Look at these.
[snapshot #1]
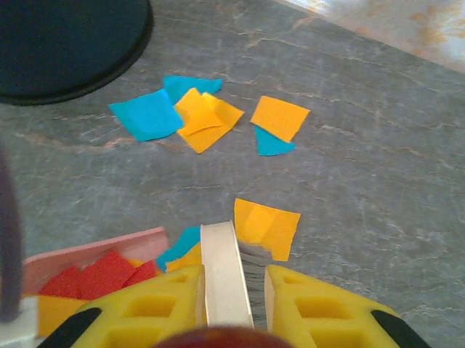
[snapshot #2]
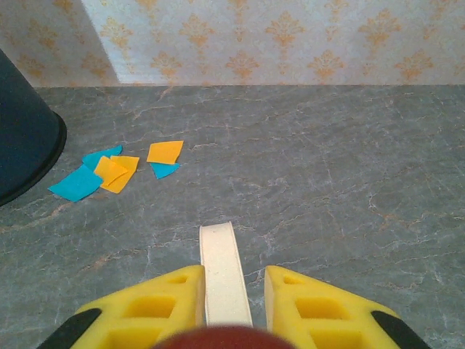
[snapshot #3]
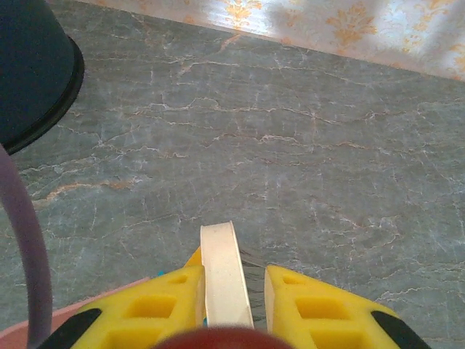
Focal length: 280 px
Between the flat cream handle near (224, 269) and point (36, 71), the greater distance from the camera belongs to point (36, 71).
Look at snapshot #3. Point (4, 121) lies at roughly 270 mm from the camera.
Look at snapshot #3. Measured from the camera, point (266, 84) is 340 mm away.
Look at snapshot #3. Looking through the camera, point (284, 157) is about 294 mm away.
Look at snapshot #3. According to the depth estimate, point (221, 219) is 263 mm from the camera.
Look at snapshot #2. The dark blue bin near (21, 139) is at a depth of 398 mm.
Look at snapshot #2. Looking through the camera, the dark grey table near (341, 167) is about 401 mm away.
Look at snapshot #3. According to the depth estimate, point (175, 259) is 247 mm from the camera.
